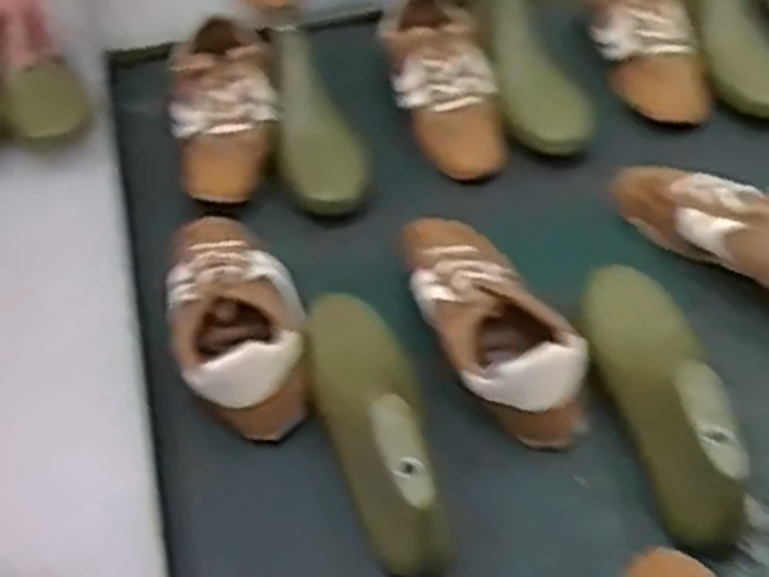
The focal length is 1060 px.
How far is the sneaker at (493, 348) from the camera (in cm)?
88.3
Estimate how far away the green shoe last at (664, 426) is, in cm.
80.4
